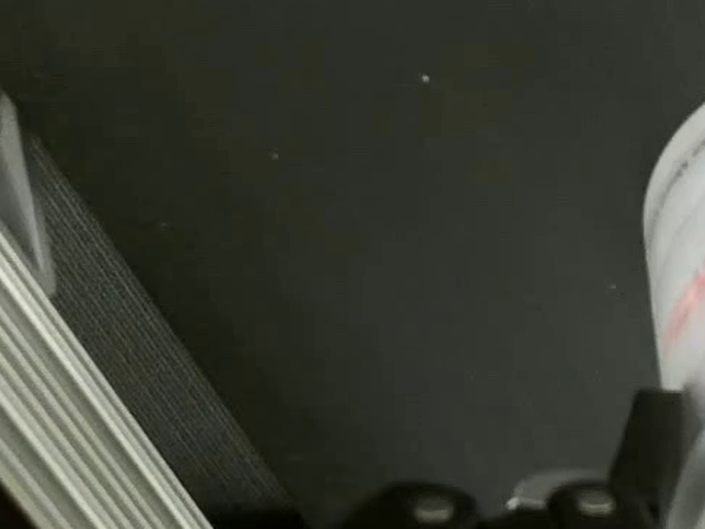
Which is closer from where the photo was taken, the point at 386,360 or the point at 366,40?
the point at 366,40

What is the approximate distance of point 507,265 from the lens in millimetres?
256

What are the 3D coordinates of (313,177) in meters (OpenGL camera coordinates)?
(-0.008, 0.020, -0.253)

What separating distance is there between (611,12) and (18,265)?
0.137 meters

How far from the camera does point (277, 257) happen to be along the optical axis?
263 mm

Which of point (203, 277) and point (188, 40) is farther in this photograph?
point (203, 277)

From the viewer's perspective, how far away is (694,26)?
0.749ft

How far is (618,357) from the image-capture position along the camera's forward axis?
262mm

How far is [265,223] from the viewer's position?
260mm

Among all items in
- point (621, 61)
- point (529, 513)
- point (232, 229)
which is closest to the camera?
point (529, 513)

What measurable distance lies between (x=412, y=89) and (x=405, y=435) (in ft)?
0.300

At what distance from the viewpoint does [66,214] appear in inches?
10.39

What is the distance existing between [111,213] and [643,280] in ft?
0.420

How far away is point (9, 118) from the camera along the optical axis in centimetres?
26.0

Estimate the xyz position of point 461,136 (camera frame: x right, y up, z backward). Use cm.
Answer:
(2.5, 2.9, -24.5)

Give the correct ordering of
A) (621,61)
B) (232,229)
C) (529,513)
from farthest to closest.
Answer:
1. (232,229)
2. (621,61)
3. (529,513)

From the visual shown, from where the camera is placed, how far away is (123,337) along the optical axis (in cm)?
27.7

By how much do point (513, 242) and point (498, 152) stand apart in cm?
2.3

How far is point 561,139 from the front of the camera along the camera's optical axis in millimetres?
242

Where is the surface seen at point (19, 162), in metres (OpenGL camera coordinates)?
(-0.075, 0.023, -0.258)

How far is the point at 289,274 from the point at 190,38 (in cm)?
5.9
